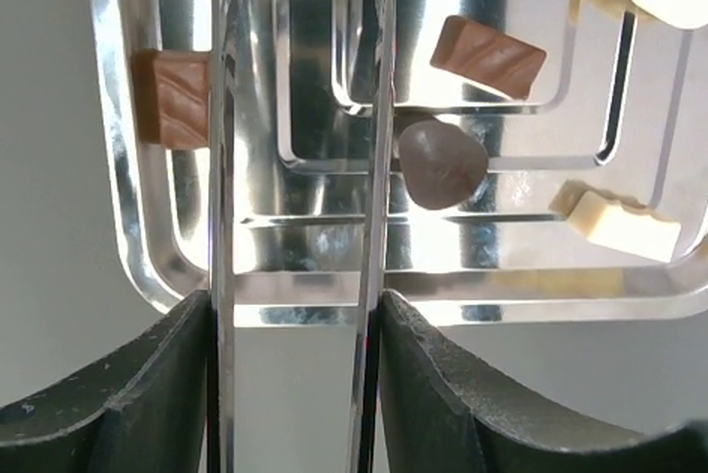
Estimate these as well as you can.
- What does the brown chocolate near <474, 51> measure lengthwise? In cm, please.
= 3.6
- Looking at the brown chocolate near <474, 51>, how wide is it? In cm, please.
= 1.8
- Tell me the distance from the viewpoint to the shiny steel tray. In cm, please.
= 22.6
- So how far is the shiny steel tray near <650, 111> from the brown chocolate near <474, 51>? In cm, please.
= 8.0
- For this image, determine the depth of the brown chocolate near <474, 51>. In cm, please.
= 20.4
